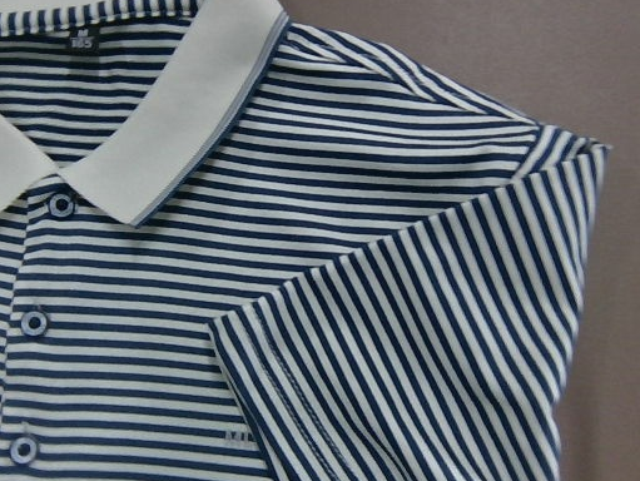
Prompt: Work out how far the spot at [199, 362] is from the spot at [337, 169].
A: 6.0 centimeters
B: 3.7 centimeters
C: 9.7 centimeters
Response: C

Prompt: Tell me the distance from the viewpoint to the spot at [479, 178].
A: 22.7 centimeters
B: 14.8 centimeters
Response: A

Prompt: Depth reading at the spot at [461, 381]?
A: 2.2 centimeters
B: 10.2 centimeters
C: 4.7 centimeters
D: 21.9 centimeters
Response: D

